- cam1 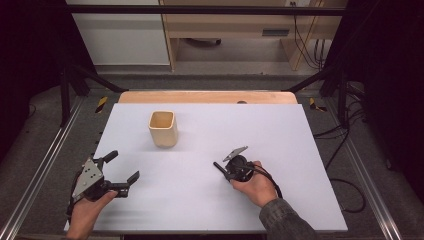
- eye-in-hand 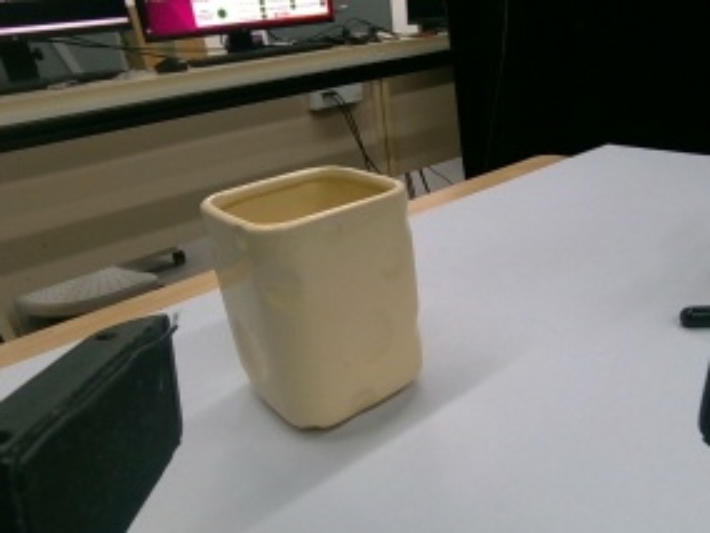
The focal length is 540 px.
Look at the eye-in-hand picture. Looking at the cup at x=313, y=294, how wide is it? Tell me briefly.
I'd say 10 centimeters.
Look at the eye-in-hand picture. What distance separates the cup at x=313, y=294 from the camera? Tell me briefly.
23 centimeters, roughly.
